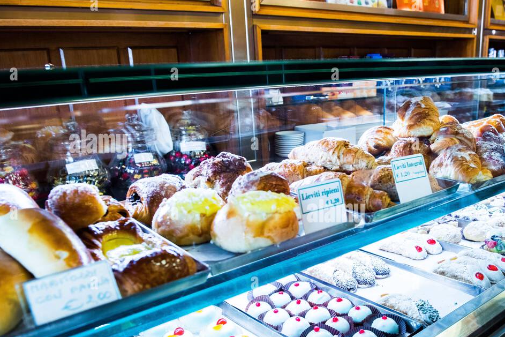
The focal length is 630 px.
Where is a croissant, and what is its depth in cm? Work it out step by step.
Location: (333, 155)
Edge pixels: (293, 149), (376, 161)
Span in pixels = √((376 − 293)² + (161 − 149)²) = 84 px
Real span ≈ 12.1 cm
Distance from the camera = focal length × real span ÷ span in pixels = 630 × 12.1 ÷ 84 = 90.8 cm
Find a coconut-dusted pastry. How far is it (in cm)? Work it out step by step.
Location: (136, 255)
Edge pixels: (80, 232), (194, 272)
Span in pixels = √((194 − 80)² + (272 − 232)²) = 121 px
Real span ≈ 11.2 cm
Distance from the camera = focal length × real span ÷ span in pixels = 630 × 11.2 ÷ 121 = 58.3 cm
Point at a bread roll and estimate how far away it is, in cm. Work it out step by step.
Location: (255, 221)
Edge pixels: (210, 233), (294, 211)
Span in pixels = √((294 − 210)² + (233 − 211)²) = 87 px
Real span ≈ 9.0 cm
Distance from the camera = focal length × real span ÷ span in pixels = 630 × 9.0 ÷ 87 = 65.2 cm
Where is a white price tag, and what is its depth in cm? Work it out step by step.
Location: (70, 291)
Edge pixels: (29, 304), (115, 279)
Span in pixels = √((115 − 29)² + (304 − 279)²) = 90 px
Real span ≈ 7.4 cm
Distance from the camera = focal length × real span ÷ span in pixels = 630 × 7.4 ÷ 90 = 51.8 cm
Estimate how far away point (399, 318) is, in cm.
98.1
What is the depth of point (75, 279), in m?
0.52
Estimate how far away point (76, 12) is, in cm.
126.7
